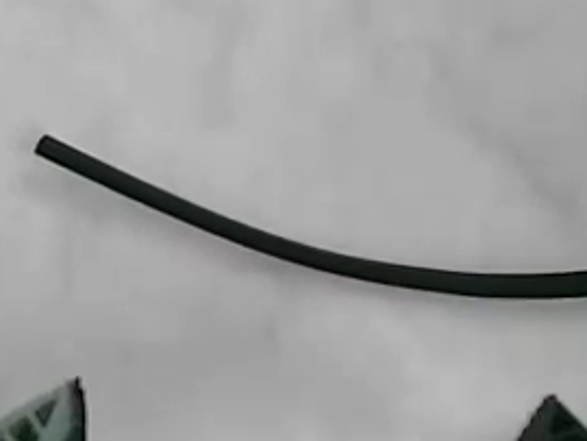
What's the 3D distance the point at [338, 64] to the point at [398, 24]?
13 mm

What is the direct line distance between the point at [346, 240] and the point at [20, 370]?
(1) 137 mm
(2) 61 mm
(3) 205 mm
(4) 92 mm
2

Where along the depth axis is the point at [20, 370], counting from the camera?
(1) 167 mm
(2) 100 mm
1

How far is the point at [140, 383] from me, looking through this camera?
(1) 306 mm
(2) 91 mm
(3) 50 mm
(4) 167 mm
4

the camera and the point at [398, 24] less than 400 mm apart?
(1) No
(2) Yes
2

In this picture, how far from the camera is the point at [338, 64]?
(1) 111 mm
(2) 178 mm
2

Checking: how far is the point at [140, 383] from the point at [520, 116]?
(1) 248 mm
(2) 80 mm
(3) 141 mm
2

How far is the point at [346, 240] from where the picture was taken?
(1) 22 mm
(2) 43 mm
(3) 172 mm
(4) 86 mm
3

